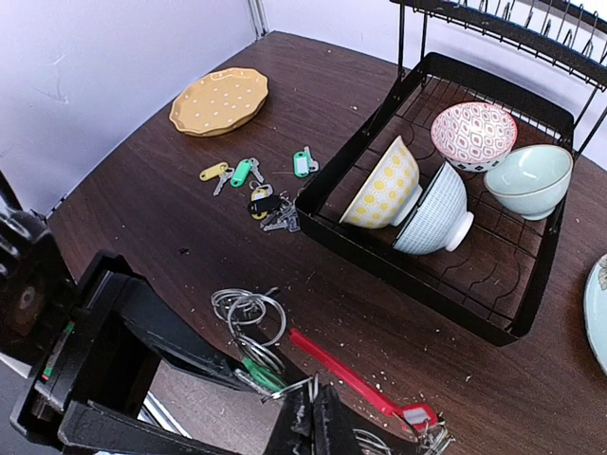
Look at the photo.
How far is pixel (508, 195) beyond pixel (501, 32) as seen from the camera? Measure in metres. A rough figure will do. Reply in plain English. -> Pixel (508, 195) is farther by 0.09m.
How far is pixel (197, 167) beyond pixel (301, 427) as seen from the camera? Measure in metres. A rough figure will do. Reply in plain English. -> Pixel (197, 167) is farther by 0.43m.
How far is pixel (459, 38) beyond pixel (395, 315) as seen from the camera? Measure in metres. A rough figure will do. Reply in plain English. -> Pixel (459, 38) is farther by 0.12m.
